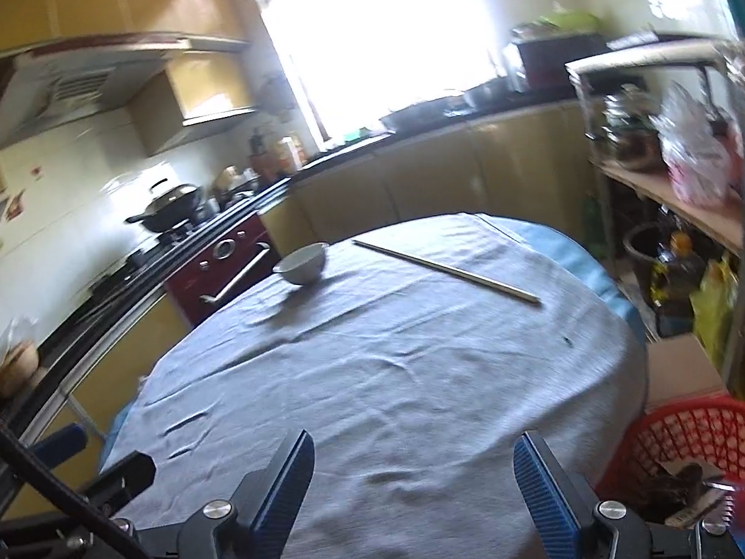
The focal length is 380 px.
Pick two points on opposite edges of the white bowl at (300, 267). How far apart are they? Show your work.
True size: about 9.6 cm
Opposite edges: (283, 278), (325, 254)
Size in the image = sqrt((325 - 283)^2 + (278 - 254)^2) = 48 px
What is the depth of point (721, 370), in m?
0.494
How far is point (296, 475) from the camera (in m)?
0.099
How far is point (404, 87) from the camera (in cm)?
184.5
